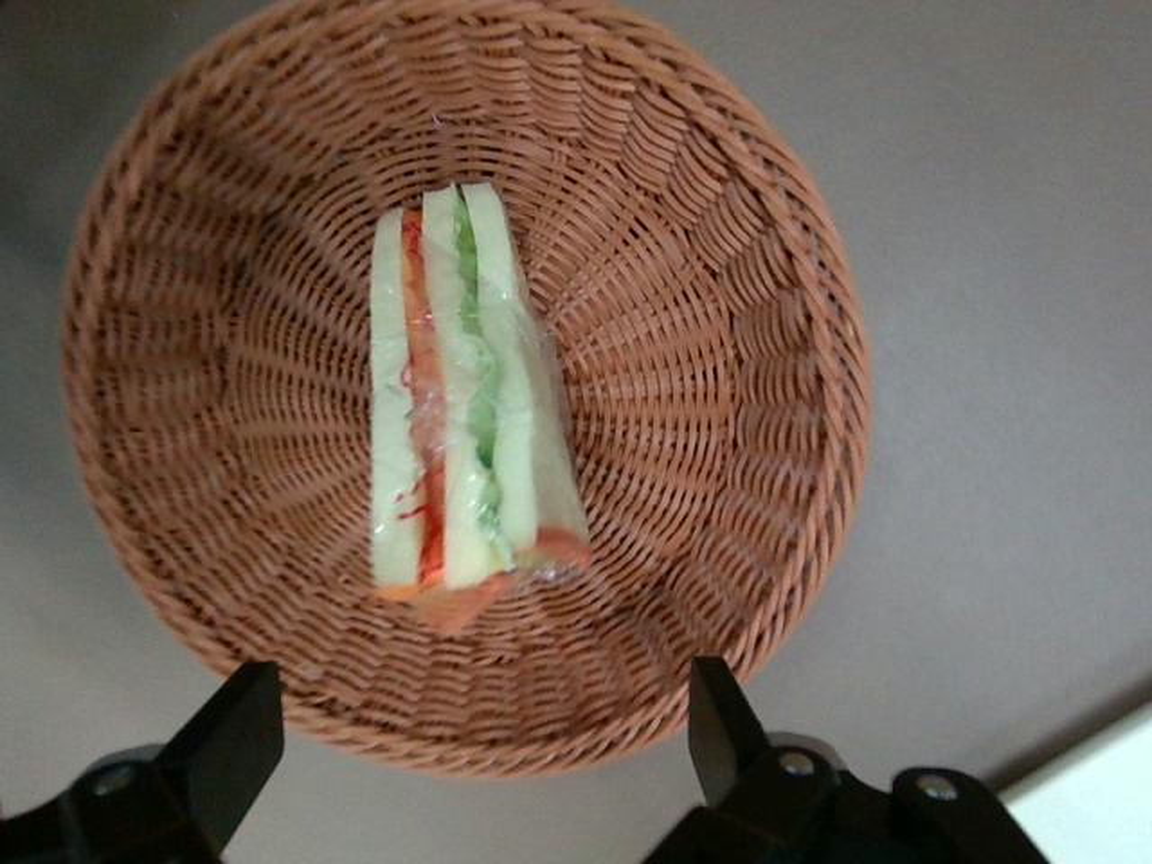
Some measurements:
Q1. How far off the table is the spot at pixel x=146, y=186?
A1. 0.053m

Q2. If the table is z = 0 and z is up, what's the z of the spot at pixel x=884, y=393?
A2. 0.000m

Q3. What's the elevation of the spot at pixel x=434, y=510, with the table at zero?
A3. 0.126m

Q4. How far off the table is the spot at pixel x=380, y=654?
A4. 0.027m

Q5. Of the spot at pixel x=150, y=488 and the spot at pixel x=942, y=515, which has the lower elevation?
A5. The spot at pixel x=942, y=515

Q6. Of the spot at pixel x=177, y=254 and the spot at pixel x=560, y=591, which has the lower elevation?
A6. The spot at pixel x=560, y=591

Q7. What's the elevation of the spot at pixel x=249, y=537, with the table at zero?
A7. 0.022m

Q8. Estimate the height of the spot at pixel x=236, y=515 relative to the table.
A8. 0.021m

